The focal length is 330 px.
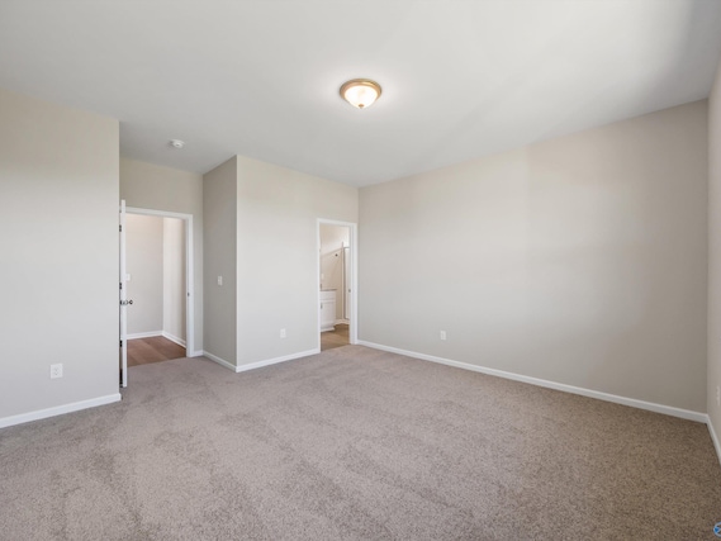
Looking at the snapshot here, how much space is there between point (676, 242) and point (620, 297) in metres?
0.60

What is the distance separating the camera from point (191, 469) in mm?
2035

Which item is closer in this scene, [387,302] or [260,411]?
[260,411]

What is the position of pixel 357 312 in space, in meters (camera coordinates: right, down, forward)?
(-0.04, 0.70, 5.49)

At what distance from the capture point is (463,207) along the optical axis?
4.19 meters

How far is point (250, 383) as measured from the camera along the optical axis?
361 cm

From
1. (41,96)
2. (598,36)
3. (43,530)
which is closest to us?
(43,530)

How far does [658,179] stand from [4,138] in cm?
538

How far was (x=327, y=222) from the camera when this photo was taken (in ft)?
16.9

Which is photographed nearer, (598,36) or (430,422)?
(598,36)

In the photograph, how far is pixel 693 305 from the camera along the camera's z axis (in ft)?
8.84

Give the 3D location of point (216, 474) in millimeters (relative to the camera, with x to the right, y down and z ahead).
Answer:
(-875, 1235, 1984)

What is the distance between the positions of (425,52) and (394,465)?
8.69 ft

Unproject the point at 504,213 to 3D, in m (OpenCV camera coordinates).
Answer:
(1.68, -0.66, 3.81)

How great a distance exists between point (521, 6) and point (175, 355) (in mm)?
5428

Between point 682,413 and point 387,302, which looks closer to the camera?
point 682,413

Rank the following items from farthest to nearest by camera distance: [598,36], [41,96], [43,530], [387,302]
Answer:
[387,302]
[41,96]
[598,36]
[43,530]

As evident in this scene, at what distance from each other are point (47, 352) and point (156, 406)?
963 millimetres

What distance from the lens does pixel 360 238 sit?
18.1 ft

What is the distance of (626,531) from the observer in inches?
61.0

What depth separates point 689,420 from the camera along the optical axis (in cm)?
270

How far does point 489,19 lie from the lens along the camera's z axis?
1.84 meters

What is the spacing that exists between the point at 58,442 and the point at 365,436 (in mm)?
2183
